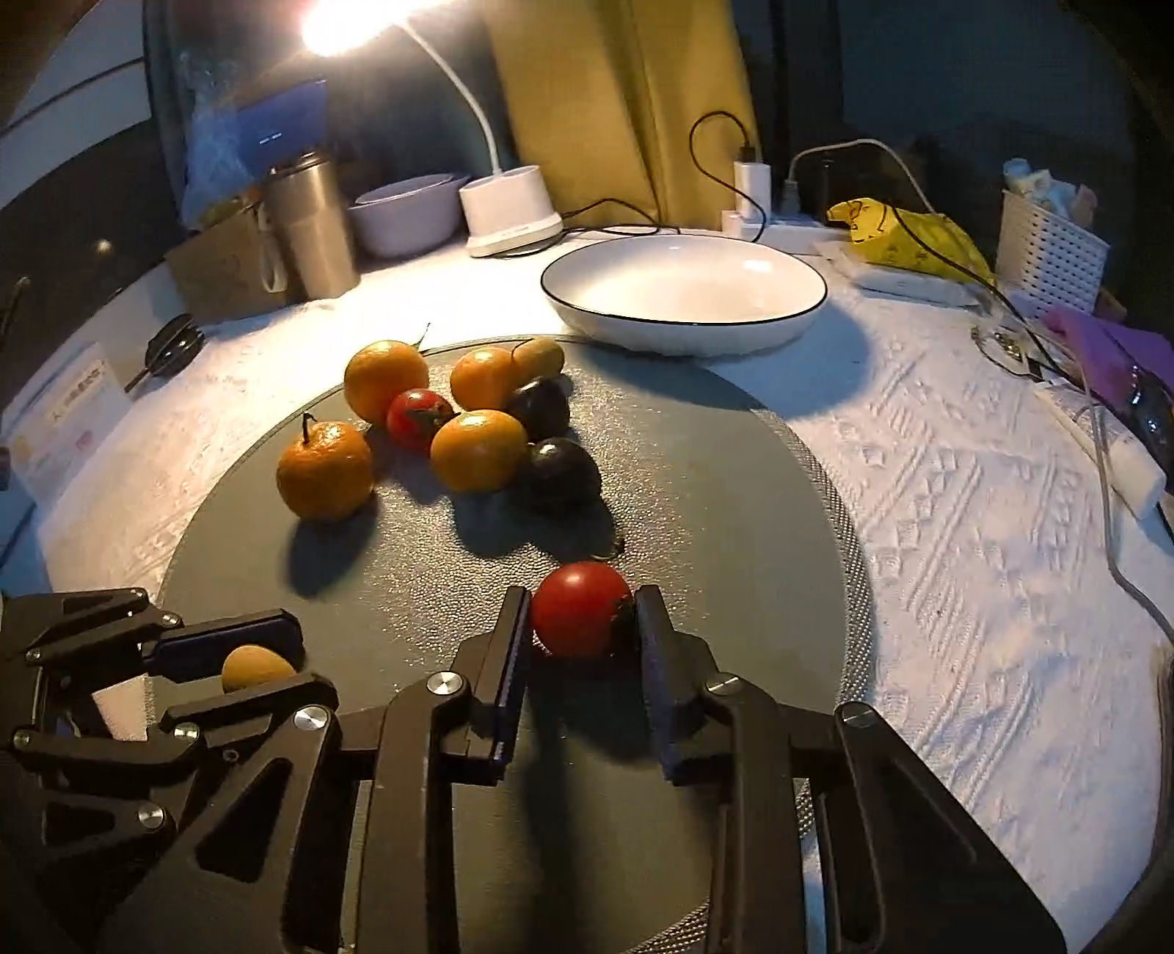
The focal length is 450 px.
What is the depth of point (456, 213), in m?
0.44
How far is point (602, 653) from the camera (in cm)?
11.1
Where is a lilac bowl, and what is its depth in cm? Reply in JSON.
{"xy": [409, 216], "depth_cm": 40.0}
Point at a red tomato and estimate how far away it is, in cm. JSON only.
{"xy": [580, 604], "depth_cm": 10.9}
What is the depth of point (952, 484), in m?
0.15
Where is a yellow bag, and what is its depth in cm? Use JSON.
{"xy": [878, 236], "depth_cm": 25.9}
